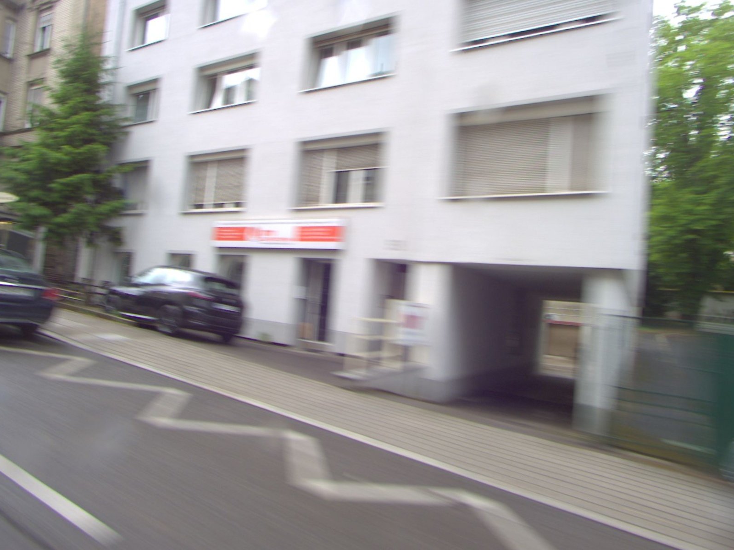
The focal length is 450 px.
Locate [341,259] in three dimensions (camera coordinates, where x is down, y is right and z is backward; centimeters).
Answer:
(-39, -64, -1166)

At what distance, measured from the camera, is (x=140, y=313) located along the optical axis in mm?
11117

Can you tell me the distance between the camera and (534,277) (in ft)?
38.0

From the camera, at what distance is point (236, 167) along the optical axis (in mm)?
14180

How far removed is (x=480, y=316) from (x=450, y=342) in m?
2.26

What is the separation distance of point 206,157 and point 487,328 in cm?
1024

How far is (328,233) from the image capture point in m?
11.8

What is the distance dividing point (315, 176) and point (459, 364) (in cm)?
627

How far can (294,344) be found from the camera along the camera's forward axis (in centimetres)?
1234

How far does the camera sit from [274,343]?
12609 mm

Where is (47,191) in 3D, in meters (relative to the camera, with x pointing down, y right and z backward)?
(-2.65, -10.56, -15.06)

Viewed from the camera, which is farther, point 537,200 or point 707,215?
point 707,215

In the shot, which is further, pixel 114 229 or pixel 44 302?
pixel 114 229

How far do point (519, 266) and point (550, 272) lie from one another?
1.33m

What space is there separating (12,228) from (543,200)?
771 inches

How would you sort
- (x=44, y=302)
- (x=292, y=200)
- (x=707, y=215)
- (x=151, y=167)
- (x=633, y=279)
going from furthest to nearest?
(x=707, y=215), (x=151, y=167), (x=292, y=200), (x=633, y=279), (x=44, y=302)

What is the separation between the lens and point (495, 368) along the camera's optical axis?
44.8 feet

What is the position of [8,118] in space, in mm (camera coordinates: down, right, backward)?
(-6958, -16564, -21076)

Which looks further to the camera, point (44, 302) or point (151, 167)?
point (151, 167)

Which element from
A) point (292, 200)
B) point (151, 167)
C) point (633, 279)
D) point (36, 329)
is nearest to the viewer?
point (36, 329)

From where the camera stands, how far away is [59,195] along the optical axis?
14.5 m

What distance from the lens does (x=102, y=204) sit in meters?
15.2

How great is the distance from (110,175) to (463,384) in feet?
44.5
